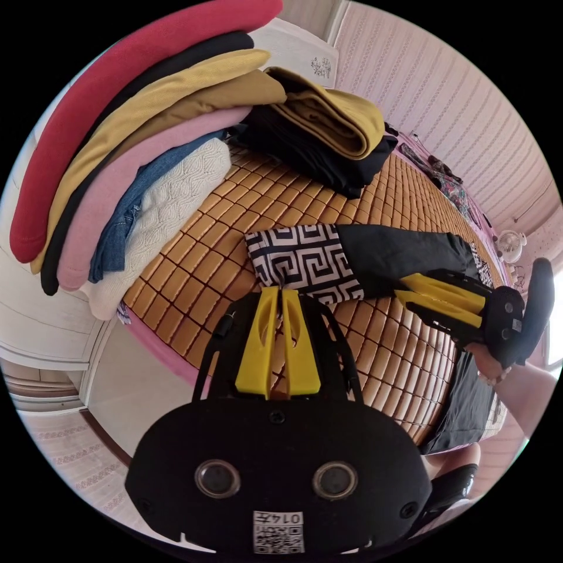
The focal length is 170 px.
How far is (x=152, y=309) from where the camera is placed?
15.7cm

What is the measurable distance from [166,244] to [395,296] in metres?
0.32

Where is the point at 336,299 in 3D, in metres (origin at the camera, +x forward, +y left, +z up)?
(0.178, -0.057, -0.015)

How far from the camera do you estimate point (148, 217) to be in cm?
15.3

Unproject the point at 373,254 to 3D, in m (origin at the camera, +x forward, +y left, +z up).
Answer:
(0.214, -0.127, 0.046)

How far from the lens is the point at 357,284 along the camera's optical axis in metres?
0.18

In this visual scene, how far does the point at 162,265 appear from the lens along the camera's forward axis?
175mm

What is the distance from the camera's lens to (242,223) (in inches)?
8.26

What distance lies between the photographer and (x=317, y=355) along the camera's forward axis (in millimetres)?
73

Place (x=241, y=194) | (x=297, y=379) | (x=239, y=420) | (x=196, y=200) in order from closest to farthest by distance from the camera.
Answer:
1. (x=239, y=420)
2. (x=297, y=379)
3. (x=196, y=200)
4. (x=241, y=194)

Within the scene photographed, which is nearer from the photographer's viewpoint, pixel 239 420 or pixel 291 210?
pixel 239 420

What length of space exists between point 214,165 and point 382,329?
1.012 feet

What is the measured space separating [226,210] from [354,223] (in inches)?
7.77

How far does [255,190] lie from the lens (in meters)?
0.23

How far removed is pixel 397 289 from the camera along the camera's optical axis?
7.68 inches

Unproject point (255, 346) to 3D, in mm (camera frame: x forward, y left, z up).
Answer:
(76, 14, -29)

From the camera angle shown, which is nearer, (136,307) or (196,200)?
(136,307)

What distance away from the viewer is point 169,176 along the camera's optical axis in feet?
0.48

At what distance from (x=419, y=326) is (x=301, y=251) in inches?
8.31

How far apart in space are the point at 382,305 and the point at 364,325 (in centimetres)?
4.1

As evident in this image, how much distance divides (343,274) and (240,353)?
15.7 cm

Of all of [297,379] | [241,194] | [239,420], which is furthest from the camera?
[241,194]

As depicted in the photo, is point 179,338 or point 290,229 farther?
point 290,229
